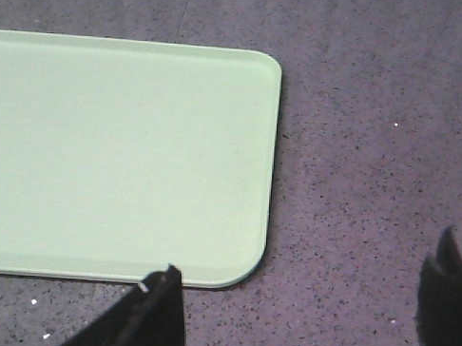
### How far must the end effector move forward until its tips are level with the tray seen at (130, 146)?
277 mm.

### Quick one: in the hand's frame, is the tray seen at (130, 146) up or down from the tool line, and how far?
Down: 46 mm.

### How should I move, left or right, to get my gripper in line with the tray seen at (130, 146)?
Left.

